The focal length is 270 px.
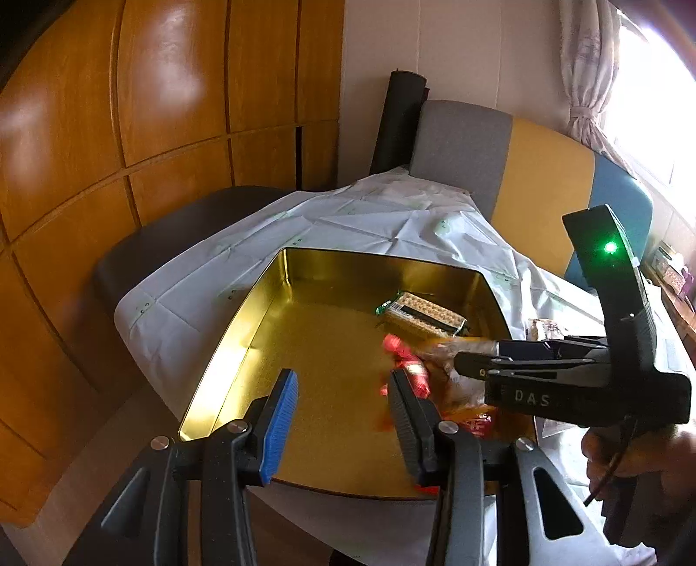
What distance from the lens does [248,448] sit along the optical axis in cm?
7.0

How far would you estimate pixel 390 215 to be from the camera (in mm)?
535

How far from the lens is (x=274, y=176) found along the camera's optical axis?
3.322 ft

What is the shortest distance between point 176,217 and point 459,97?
4.127 feet

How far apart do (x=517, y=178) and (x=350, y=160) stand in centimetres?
92.6

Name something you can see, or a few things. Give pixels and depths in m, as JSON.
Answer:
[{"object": "tin", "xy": [260, 314], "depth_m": 0.307}]

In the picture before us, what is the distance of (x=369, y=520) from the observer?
16.2 cm

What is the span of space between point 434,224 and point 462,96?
37.52 inches

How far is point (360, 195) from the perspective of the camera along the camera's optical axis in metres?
0.68

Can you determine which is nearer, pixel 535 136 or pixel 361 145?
pixel 535 136

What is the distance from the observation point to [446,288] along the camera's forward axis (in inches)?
13.71

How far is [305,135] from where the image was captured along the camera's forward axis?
1.06 m

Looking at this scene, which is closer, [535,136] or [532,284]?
[532,284]

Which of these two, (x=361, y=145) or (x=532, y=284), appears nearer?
(x=532, y=284)

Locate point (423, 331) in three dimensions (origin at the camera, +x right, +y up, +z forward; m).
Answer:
(0.089, -0.030, 0.284)

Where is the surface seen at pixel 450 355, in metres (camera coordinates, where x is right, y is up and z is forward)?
(0.097, -0.046, 0.223)

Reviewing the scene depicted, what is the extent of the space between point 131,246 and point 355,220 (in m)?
0.53

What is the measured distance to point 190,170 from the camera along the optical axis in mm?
656
